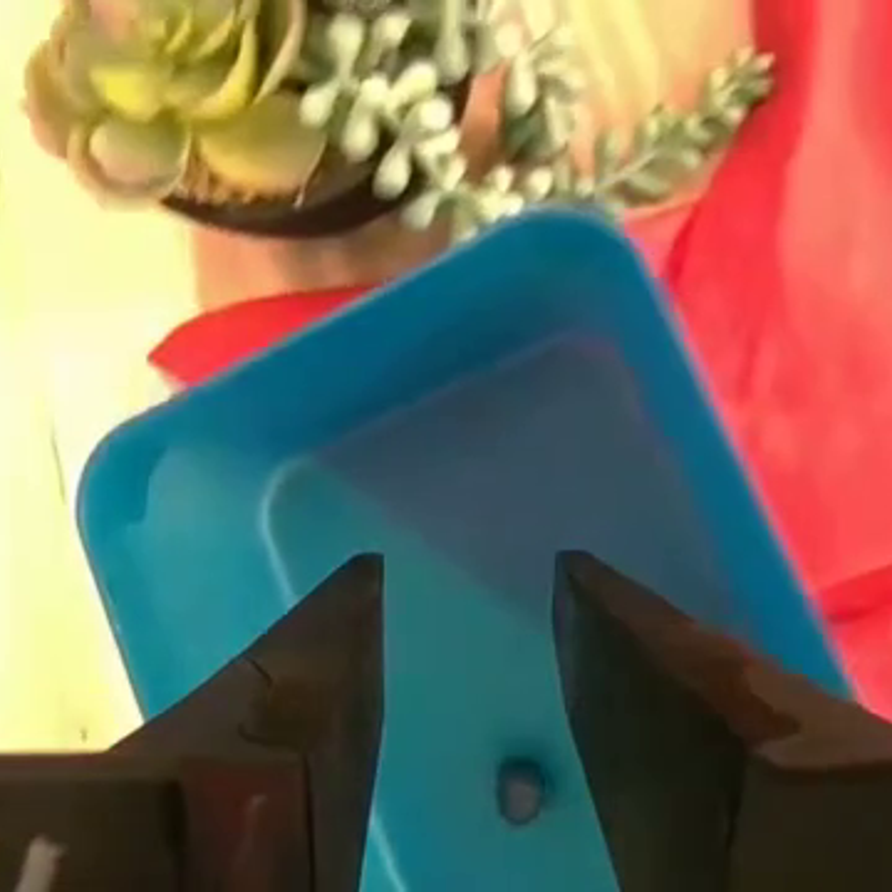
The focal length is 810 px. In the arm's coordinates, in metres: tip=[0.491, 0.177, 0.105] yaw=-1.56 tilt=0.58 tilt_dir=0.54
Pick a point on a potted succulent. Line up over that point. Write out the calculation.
Potted succulent: pixel (263, 112)
Spot straight below the gripper: (569, 569)
Error right in the picture: about -0.053 m
Error up in the picture: about 0.096 m
Picture right, in the arm's axes = (cos(yaw), sin(yaw)) = (cos(-1.56), sin(-1.56)) = (0.011, -1.000)
Picture up, in the arm's axes = (-sin(yaw), cos(yaw)) = (1.000, 0.011)
Move = error right * picture right + error up * picture up = -0.053 * (0.011, -1.000) + 0.096 * (1.000, 0.011) = (0.095, 0.054) m
Target = tip + move = (0.491, 0.177) + (0.095, 0.054) = (0.586, 0.231) m
Distance to move = sqrt(0.095^2 + 0.054^2) = 0.109 m
Already lined up (within 0.02 m)? 0.109 >= 0.02, so no
